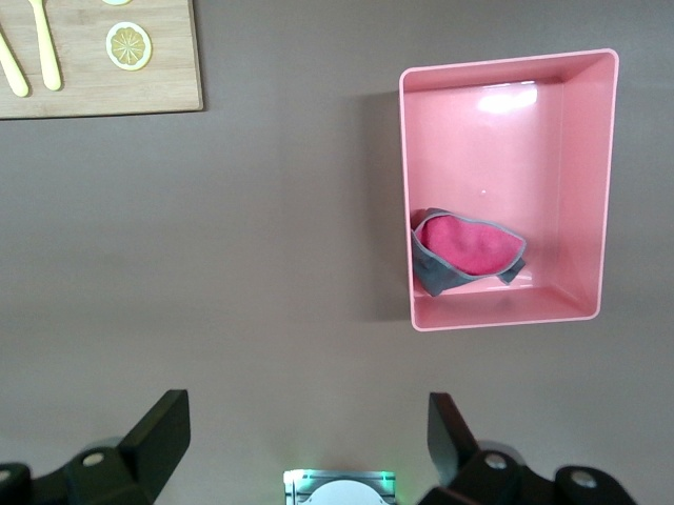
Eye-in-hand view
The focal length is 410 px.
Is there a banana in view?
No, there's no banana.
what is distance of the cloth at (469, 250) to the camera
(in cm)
Looks like 58.2cm.
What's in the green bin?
The bin is pink, not green; it holds a pink and grey cloth.
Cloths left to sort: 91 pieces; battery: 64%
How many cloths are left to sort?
91 pieces
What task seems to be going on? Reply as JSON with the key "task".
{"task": "moving a cloth into or out of a bin"}
